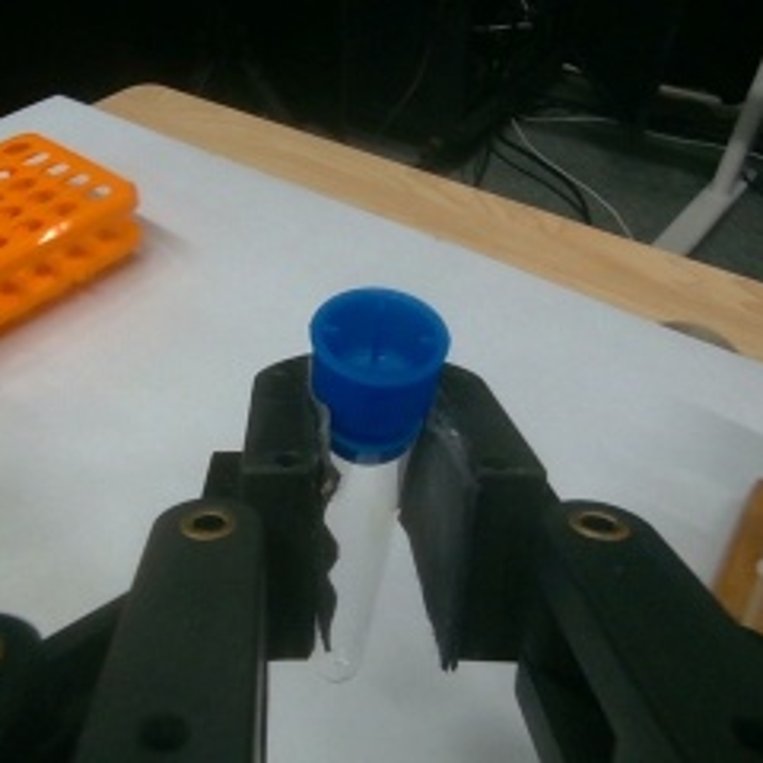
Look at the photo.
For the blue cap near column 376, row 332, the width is 13 mm.
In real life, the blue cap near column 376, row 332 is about 19 mm long.
